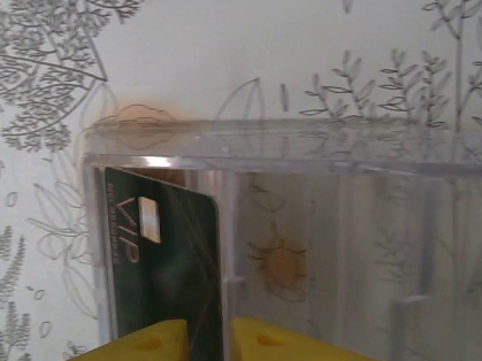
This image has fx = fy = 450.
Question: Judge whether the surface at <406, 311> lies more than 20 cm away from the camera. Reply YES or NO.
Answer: NO.

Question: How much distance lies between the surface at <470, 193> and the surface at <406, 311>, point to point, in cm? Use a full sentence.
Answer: The surface at <406, 311> lies at a distance from the surface at <470, 193> of about 4.0 cm.

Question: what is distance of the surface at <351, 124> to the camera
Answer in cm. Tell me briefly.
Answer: The depth of the surface at <351, 124> is 13.2 cm.

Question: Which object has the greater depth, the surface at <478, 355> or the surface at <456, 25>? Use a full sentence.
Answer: In this photo, of the surface at <478, 355> and the surface at <456, 25>, the more distant one is the surface at <478, 355>.

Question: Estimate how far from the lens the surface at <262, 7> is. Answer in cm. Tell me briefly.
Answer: The depth at the surface at <262, 7> is 12.6 cm.

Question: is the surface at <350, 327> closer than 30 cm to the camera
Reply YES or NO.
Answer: YES.

